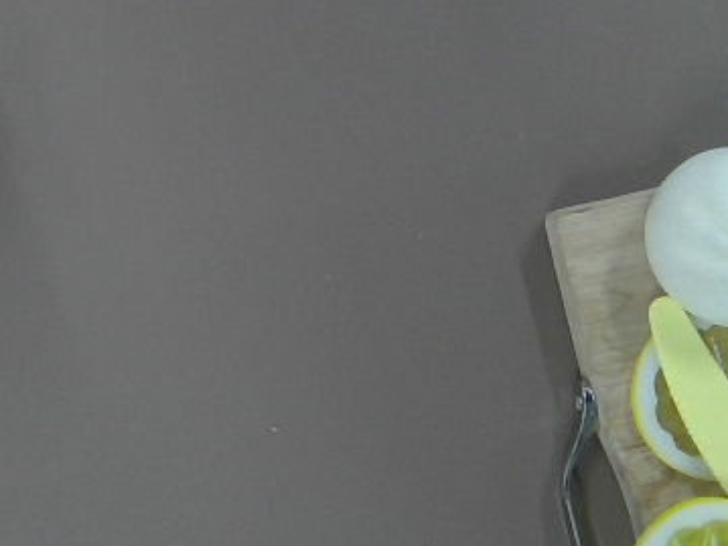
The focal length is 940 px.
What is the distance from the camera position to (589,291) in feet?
1.110

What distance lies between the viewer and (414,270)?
13.76 inches

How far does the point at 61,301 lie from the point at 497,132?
172 millimetres

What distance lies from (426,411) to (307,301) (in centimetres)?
5.8

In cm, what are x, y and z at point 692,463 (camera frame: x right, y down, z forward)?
(10.9, 6.3, 33.5)

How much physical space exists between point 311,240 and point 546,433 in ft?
0.357

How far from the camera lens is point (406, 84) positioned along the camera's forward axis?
34.9cm

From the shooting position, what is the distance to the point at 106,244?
1.117ft

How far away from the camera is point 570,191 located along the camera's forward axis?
0.354 m

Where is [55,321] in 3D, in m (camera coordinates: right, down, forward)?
(-0.113, 0.018, 0.339)

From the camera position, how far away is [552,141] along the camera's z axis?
354 millimetres

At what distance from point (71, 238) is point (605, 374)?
19.5 cm

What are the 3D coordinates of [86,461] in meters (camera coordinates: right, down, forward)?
(-0.101, 0.069, 0.340)

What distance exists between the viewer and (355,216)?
1.141ft

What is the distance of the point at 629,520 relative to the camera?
1.166 feet

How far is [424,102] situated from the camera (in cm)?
35.0

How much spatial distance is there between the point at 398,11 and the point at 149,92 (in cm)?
9.8

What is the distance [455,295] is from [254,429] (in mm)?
88
